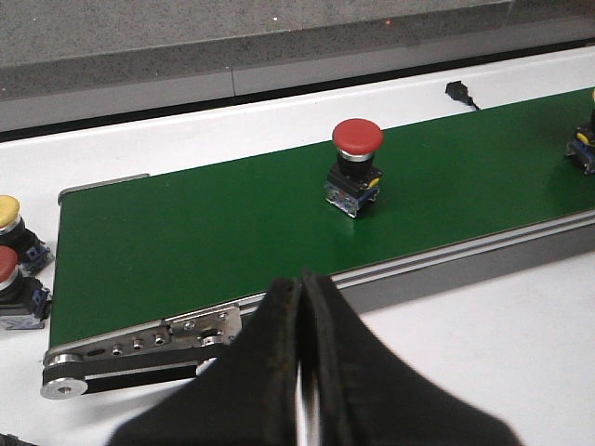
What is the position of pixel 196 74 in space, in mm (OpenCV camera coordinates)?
(-125, -160, 566)

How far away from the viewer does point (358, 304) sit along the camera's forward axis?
39.1 centimetres

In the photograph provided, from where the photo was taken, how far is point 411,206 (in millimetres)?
394

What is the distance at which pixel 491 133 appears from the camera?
0.46 metres

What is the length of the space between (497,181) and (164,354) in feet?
1.04

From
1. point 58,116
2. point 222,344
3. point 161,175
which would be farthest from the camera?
point 58,116

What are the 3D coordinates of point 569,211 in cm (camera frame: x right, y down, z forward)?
(23.0, 0.6, 39.3)

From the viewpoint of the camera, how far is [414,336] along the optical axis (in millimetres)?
392

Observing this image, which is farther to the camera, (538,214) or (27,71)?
(27,71)

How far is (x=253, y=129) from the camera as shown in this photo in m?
0.58

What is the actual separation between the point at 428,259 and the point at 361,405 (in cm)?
32.4

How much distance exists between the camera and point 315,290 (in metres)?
0.10

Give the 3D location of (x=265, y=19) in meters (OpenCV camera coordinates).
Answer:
(-0.041, -0.232, 0.576)

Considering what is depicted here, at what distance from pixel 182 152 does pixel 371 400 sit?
1.686ft

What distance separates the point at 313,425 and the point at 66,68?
53.2cm

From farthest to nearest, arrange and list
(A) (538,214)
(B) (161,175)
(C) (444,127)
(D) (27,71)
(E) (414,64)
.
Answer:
(E) (414,64), (D) (27,71), (C) (444,127), (B) (161,175), (A) (538,214)

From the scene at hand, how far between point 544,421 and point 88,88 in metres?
0.56

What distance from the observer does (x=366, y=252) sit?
1.190 ft

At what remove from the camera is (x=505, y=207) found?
0.39 metres

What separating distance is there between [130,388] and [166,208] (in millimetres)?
146

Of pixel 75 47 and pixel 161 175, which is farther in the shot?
pixel 75 47

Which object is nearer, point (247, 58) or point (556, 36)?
point (247, 58)

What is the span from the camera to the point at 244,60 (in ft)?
1.86
